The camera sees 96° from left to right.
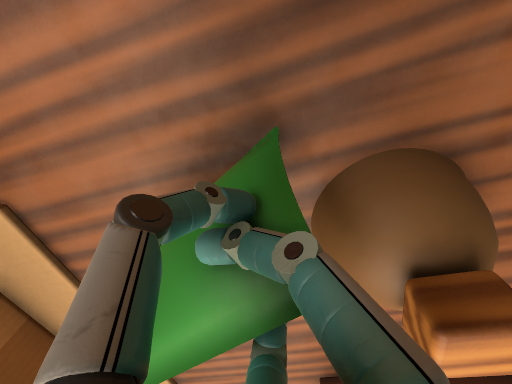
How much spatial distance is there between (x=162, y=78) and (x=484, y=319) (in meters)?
0.252

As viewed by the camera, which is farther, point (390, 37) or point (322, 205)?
point (322, 205)

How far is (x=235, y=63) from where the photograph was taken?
171 mm

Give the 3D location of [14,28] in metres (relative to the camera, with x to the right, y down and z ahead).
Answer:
(-0.174, -0.118, 0.167)

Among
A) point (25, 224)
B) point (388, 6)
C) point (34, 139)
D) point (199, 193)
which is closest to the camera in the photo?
point (199, 193)

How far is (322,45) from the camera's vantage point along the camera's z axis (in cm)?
16.3

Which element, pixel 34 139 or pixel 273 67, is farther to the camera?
pixel 34 139

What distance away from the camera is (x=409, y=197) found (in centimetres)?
16.5

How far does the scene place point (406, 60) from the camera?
0.165 m

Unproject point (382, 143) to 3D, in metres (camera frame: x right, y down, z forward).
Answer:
(0.107, -0.041, 0.196)

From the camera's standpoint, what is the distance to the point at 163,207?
8.2cm

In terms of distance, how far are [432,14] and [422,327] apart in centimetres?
19.7

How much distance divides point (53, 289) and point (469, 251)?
1.453 ft

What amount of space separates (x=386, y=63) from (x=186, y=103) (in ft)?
0.502

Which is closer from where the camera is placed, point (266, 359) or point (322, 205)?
point (266, 359)

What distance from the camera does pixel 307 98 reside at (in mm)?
181

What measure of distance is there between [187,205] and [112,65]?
0.156 m

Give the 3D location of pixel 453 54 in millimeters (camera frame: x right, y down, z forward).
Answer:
(138, -96, 162)

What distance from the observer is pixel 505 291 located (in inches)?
5.06

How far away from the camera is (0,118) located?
20.2cm

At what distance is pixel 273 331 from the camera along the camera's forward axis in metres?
0.121

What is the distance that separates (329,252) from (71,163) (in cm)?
25.7

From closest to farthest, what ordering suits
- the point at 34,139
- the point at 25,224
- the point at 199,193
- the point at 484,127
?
the point at 199,193 → the point at 484,127 → the point at 34,139 → the point at 25,224
